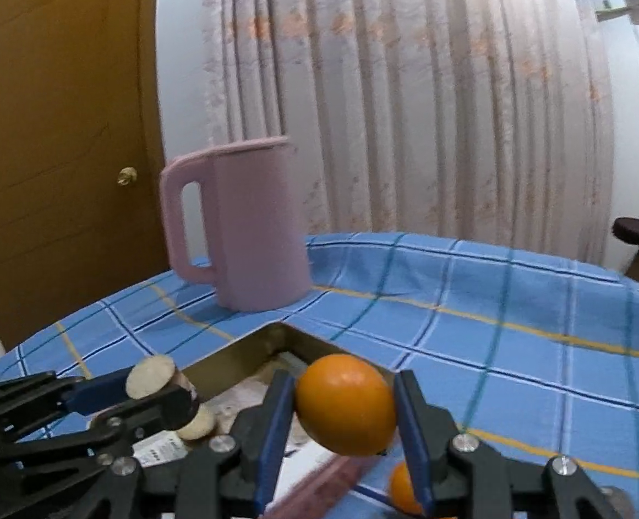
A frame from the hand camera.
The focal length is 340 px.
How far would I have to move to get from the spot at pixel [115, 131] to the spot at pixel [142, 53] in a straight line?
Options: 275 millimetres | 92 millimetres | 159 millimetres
275 millimetres

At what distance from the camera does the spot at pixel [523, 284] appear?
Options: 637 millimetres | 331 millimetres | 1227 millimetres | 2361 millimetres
331 millimetres

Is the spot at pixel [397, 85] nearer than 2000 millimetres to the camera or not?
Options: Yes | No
Yes

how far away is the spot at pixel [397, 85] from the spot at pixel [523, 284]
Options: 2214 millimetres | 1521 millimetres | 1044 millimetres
1044 millimetres

